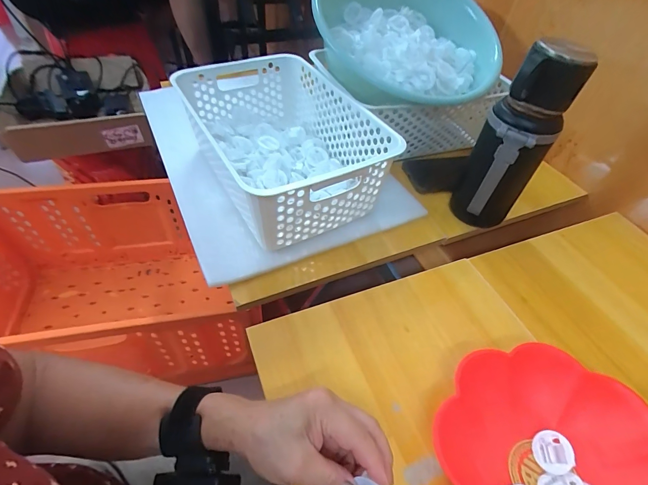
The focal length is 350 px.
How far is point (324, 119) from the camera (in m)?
0.444
